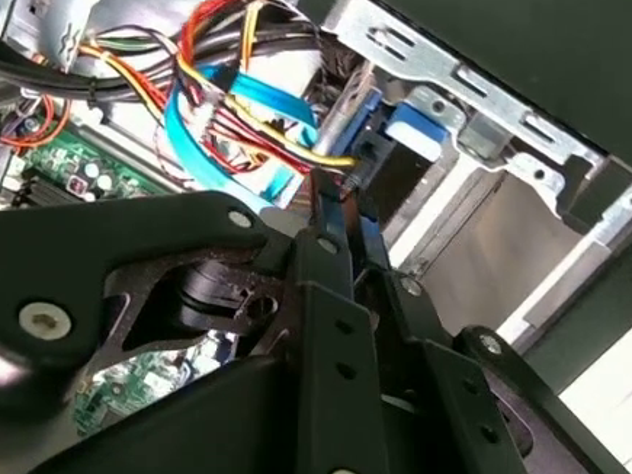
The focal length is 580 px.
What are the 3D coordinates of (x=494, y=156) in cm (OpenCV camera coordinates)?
(5.4, -2.4, 17.5)

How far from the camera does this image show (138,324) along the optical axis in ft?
0.355

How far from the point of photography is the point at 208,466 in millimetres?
68

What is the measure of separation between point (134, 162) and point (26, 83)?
89 millimetres

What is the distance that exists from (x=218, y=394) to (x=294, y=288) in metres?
0.032

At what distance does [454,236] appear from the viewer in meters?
0.347

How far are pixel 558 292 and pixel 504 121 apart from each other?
5.5cm

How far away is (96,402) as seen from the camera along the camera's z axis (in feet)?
1.346

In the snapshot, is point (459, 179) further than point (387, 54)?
Yes

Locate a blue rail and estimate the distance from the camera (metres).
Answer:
[417, 124], 0.166 metres

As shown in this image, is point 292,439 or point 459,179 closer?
point 292,439

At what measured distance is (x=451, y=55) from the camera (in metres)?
0.150

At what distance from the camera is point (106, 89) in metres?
0.281

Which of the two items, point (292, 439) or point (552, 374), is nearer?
point (292, 439)

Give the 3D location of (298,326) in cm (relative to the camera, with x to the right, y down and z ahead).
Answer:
(-0.3, 1.4, 9.2)

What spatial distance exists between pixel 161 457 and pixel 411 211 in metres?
0.132

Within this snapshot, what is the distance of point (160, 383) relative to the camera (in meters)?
0.399

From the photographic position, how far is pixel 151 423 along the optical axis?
7.1 centimetres
